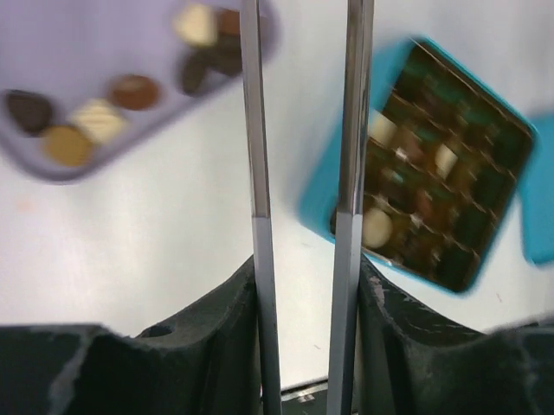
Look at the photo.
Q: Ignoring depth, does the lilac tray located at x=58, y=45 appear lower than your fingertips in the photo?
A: no
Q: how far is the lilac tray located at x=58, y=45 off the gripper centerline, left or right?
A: left 7 inches
